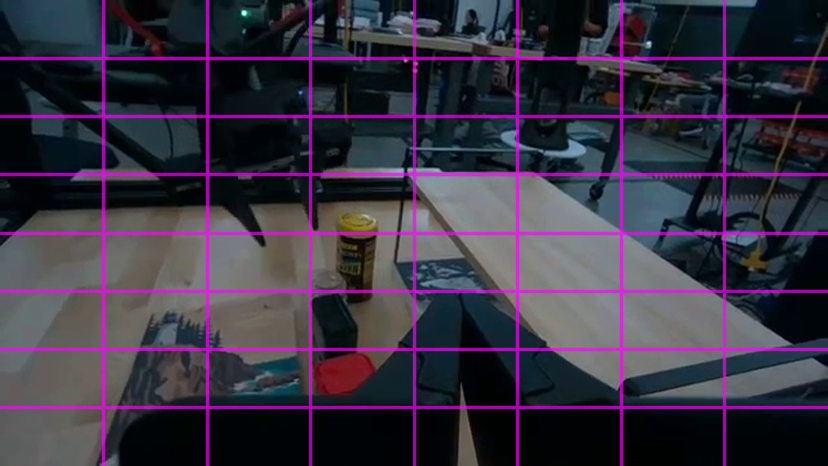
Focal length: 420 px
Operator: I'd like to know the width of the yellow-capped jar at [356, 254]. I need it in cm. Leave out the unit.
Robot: 4.4
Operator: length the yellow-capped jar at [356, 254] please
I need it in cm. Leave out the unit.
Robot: 11.6
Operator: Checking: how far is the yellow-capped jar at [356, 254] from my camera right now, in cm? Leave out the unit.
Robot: 51.1
